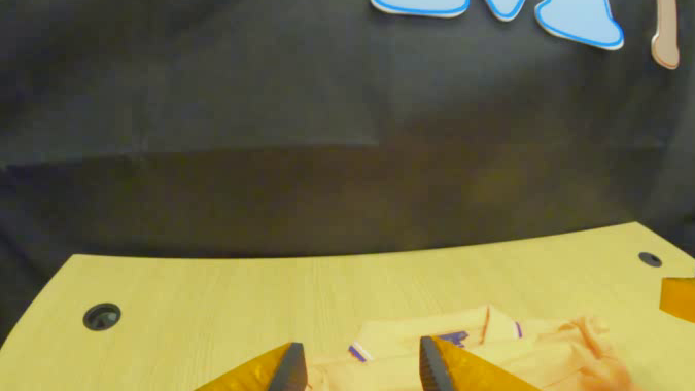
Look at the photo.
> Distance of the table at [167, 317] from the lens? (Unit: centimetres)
35.0 cm
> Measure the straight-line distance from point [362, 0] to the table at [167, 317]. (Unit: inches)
20.6 in
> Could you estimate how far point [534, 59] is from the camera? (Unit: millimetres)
386 mm
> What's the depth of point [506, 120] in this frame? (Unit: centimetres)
42.3 cm
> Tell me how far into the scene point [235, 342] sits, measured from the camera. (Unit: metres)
0.328 m
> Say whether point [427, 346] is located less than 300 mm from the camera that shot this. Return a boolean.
true
